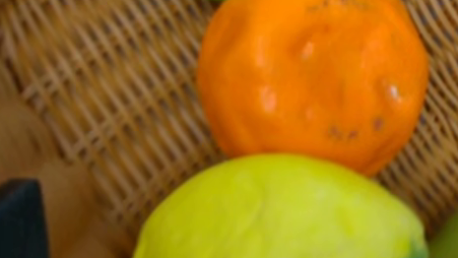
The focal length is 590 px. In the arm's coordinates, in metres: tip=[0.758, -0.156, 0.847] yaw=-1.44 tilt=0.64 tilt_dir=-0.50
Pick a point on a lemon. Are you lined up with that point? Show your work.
Lemon: at (280, 225)
Where the gripper would land if lowered straight down: (209, 185)
Gap right in the image ≈ 0.012 m
Gap up in the image ≈ -0.009 m
Image right, in the arm's axes = (cos(yaw), sin(yaw)) = (cos(-1.44), sin(-1.44)) = (0.130, -0.991)
Image up, in the arm's axes = (-sin(yaw), cos(yaw)) = (0.991, 0.130)
Move = gap right · image right + gap up · image up = 0.012 · (0.130, -0.991) + (-0.009) · (0.991, 0.130) = (-0.007, -0.013) m
Goal = tip + move = (0.758, -0.156) + (-0.007, -0.013) = (0.751, -0.169) m
Distance to move = √((-0.007)² + (-0.013)²) = 0.015 m
Lined up (within 0.02 m)? 0.015 < 0.02, so yes
